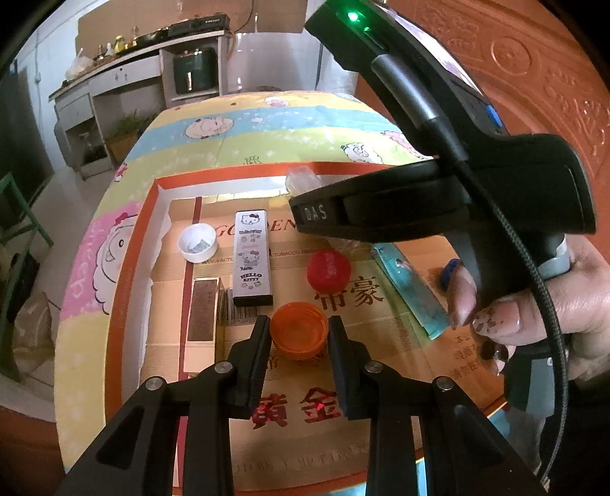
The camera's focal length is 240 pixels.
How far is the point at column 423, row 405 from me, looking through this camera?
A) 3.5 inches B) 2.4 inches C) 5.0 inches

B)

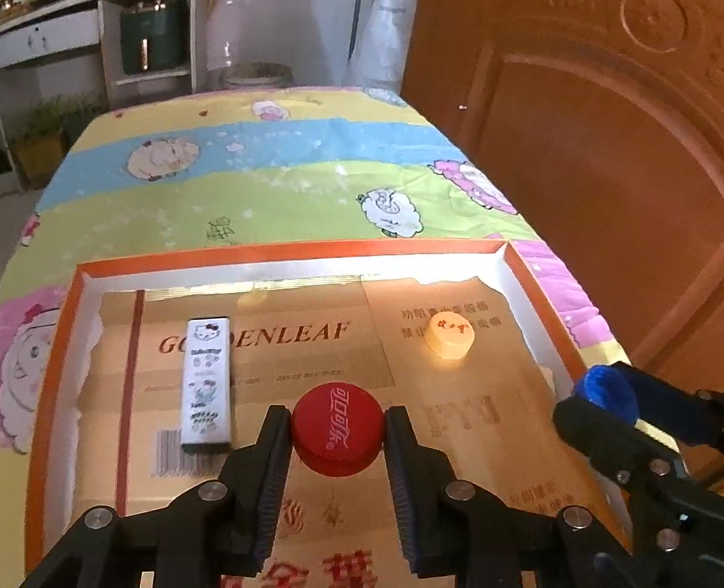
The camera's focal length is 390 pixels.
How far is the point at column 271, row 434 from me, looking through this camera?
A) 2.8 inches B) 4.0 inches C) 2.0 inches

B)

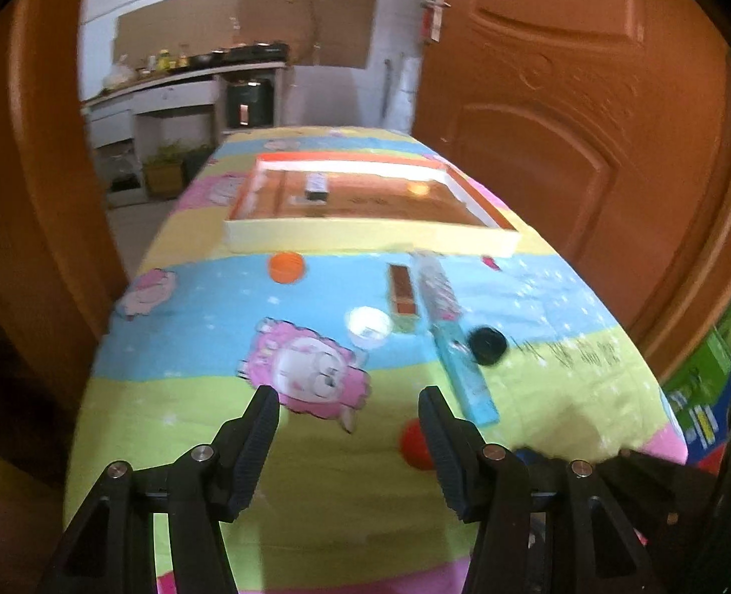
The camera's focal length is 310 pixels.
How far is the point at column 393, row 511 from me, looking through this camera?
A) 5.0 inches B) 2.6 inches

A)

